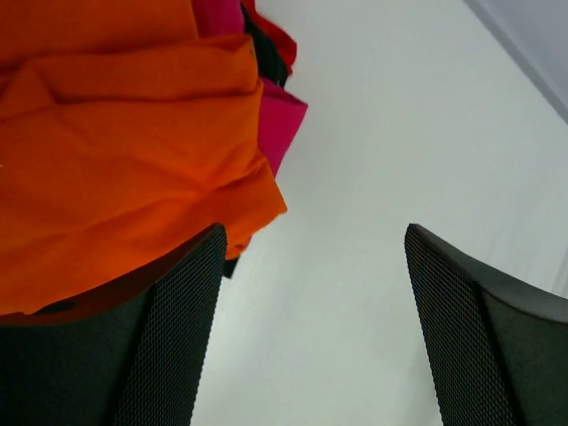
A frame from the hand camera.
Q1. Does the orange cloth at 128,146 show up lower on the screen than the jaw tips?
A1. no

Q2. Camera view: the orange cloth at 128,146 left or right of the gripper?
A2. left

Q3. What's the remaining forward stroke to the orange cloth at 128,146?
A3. 2.6in

